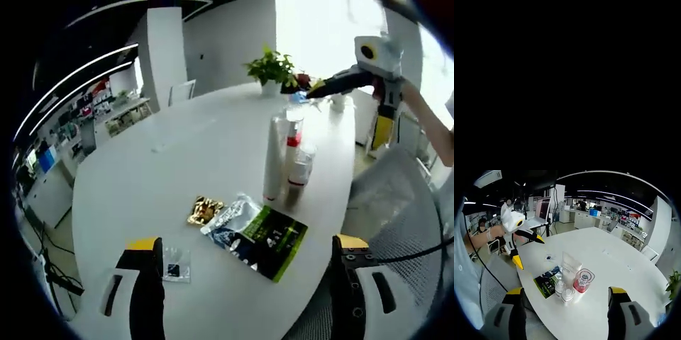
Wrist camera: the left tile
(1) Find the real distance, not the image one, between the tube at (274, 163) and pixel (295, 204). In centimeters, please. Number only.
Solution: 9.8
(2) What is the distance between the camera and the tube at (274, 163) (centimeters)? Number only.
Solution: 20.6
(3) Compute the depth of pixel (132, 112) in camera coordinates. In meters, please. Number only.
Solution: 2.764
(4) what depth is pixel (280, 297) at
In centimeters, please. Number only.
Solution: 16.0
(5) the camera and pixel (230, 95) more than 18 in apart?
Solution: Yes.
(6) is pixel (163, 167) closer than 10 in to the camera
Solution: No.
